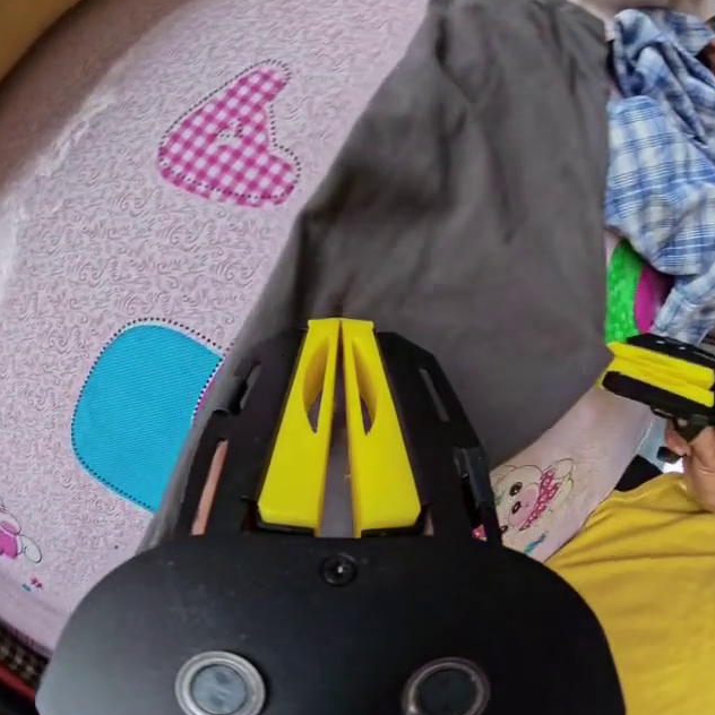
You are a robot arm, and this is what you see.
depth of pixel <148, 226>
A) 14.6 cm B) 9.6 cm
A)
Depth to pixel <277, 161>, please.
A) 2.1 cm B) 4.1 cm C) 15.7 cm D) 8.0 cm
C)
Let me know the depth of pixel <147, 299>.
A) 7.3 cm B) 15.5 cm
B)
From this vantage point, how far off is pixel <510, 119>?
A) 13.1 cm B) 19.6 cm C) 29.4 cm D) 8.8 cm
B)
How far away does pixel <88, 100> sit from the point where this was shot?
A) 5.6 cm B) 11.1 cm
B)
How far is pixel <292, 554> from me, looking through this camera?
A) 5.2 cm B) 3.6 cm
A)
What distance separates pixel <548, 519> from the camera?
A) 59.5 cm B) 31.0 cm
B)
